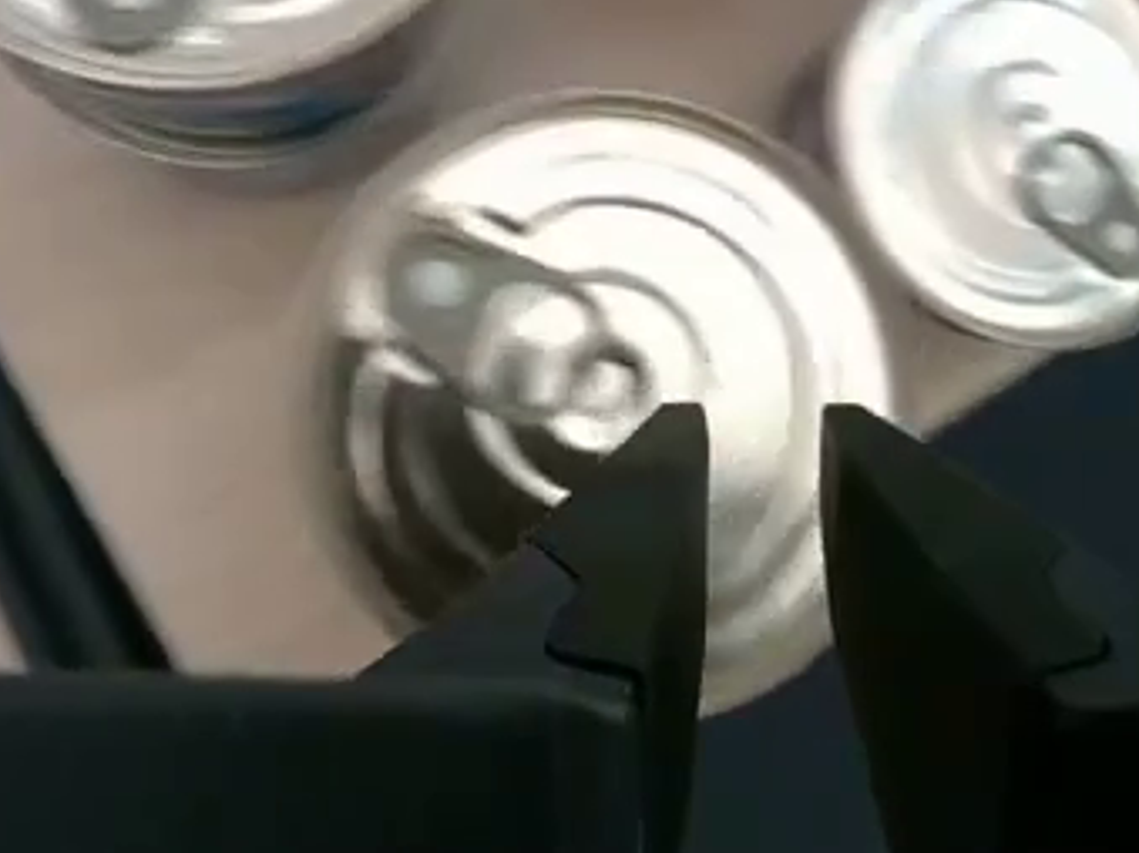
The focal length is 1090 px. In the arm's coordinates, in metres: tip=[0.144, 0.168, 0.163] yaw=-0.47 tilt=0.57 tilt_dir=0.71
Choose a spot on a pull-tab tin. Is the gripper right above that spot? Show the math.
Pull-tab tin: at (552, 367)
Where the gripper would land: (546, 470)
Offset right in the image ≈ -0.015 m
Offset up in the image ≈ 0.015 m
Image right, in the arm's axes = (cos(yaw), sin(yaw)) = (cos(-0.47), sin(-0.47)) = (0.892, -0.453)
Image up, in the arm's axes = (-sin(yaw), cos(yaw)) = (0.453, 0.892)
Move = offset right × image right + offset up × image up = -0.015 × (0.892, -0.453) + 0.015 × (0.453, 0.892) = (-0.007, 0.020) m
Goal = tip + move = (0.144, 0.168) + (-0.007, 0.020) = (0.137, 0.188) m
Length of the move = √((-0.007)² + 0.020²) = 0.021 m
Lined up (within 0.02 m)? 0.021 ≥ 0.02, so no
